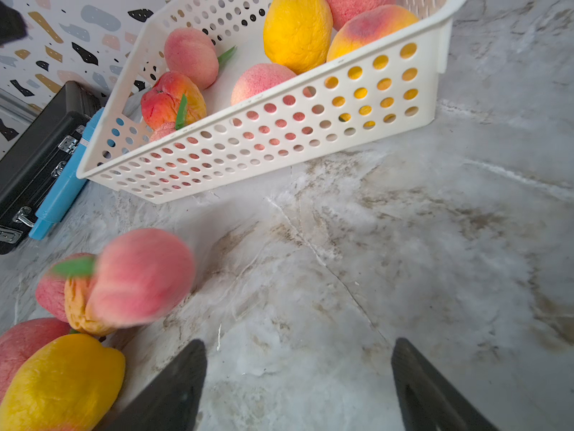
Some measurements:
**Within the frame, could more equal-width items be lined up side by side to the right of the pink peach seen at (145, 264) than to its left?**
yes

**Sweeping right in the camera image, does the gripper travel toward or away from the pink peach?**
away from

